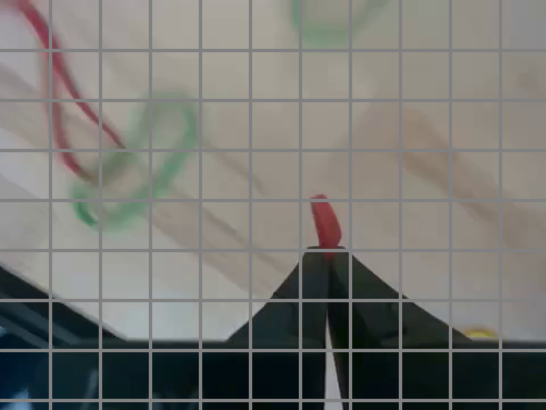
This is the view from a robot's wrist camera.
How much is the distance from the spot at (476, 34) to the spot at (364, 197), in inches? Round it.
3 inches
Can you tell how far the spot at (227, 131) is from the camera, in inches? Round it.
7 inches
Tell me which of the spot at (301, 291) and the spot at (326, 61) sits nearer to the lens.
The spot at (301, 291)
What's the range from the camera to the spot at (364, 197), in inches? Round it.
7 inches
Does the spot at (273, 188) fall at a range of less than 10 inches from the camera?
Yes
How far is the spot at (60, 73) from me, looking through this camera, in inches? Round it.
7 inches
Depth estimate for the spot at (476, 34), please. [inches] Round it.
6 inches
